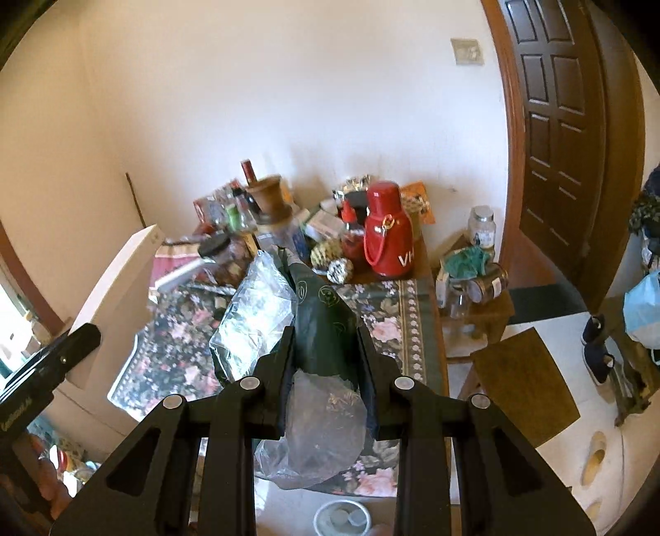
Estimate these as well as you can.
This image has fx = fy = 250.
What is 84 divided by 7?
It's 12.
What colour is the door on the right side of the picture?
The door is dark brown.
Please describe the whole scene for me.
A table with a dark floral cover stands against a pale wall, with jars, bottles and other household items crowded at its back. In the foreground, a black gripper holds clear and dark green plastic packaging. To the right are a wooden stool, some shoes on a rack and a panelled door.
Let me know the depth of the red thermos flask at [387, 235]. [centimetres]
46.0
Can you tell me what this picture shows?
A black gripper holds crumpled plastic packaging in front of a cluttered table with a floral cover, in a room with pale walls.
